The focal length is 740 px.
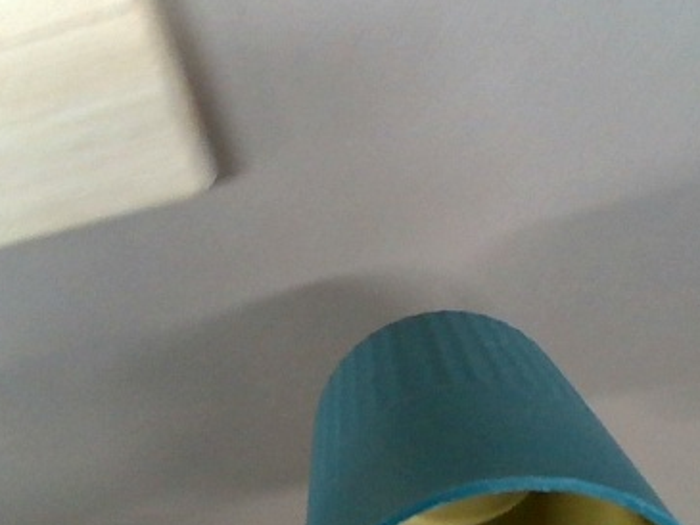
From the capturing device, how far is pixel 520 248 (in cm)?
27.7

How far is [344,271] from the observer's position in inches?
11.20

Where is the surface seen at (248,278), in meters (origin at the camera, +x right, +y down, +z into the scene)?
(-0.039, 0.007, 0.288)

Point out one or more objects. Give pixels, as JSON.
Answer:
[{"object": "cup", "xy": [490, 497]}]

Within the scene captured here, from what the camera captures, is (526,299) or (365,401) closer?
(365,401)

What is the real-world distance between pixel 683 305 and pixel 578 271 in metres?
0.04

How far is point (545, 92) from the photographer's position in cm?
25.7

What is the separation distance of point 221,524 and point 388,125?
19.5 centimetres

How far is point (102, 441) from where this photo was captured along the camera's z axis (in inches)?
12.59

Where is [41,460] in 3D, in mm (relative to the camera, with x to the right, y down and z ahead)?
(-137, 88, 324)

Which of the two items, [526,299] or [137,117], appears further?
[526,299]

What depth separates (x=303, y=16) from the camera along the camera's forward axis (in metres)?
0.25

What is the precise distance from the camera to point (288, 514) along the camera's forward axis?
1.077 ft

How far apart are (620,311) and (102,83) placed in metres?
0.20

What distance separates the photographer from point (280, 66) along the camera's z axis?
259 mm

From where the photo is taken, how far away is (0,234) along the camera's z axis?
0.27m

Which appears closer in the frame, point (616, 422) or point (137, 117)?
point (137, 117)

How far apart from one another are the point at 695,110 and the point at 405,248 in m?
0.11
